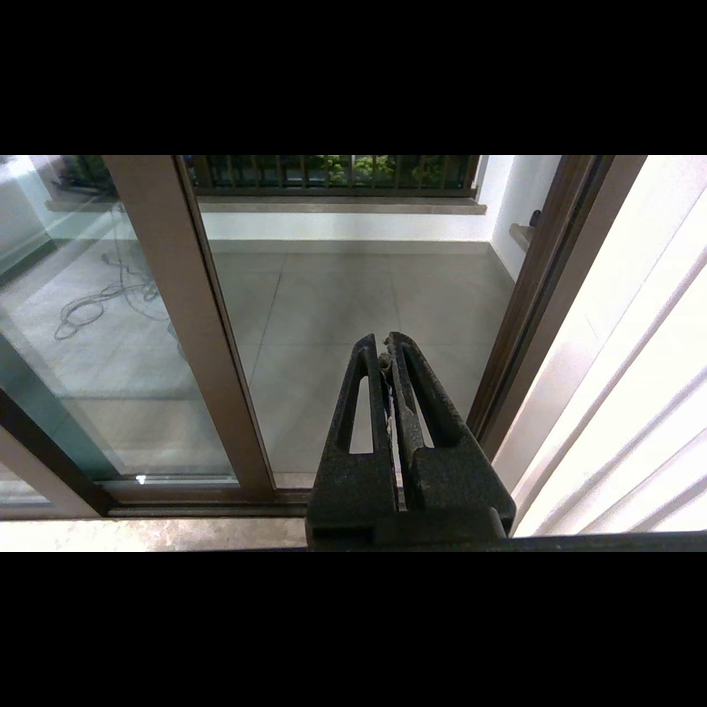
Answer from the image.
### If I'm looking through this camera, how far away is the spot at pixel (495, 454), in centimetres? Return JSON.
{"answer_cm": 85.4}

